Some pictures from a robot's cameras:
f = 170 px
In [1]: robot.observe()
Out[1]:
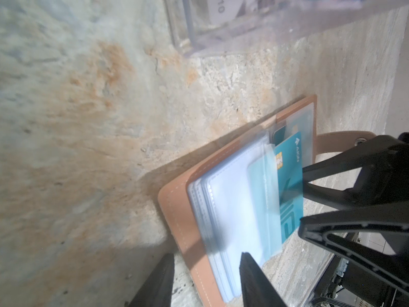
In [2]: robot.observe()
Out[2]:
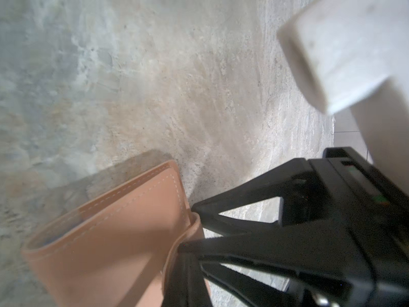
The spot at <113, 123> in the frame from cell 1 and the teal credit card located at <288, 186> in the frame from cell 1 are 13.2 cm apart.
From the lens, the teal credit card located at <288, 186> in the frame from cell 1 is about 13.9 cm away.
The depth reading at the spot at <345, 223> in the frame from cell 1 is 11.1 cm.
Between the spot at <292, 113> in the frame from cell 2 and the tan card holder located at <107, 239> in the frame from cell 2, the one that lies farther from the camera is the spot at <292, 113> in the frame from cell 2.
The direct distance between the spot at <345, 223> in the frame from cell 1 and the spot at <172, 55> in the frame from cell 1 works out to 14.2 cm.
